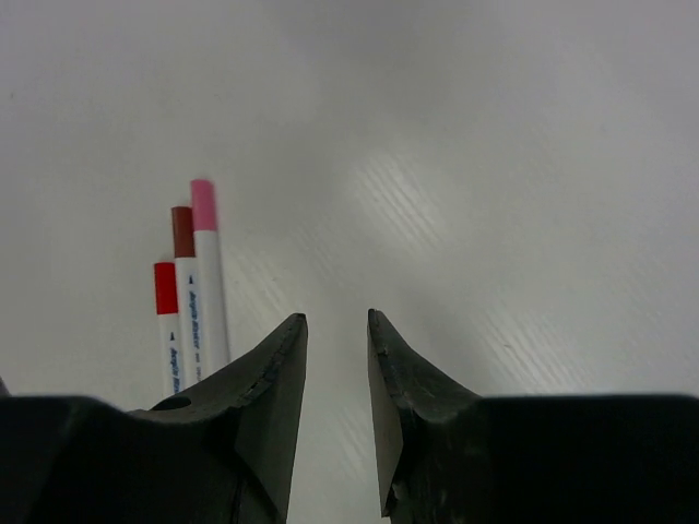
[request] The distance from the gripper fingertips to the red cap at pixel column 166, row 283 is what? Measure in centimeters. Roughly is fine. Digits only.
[reply] 14
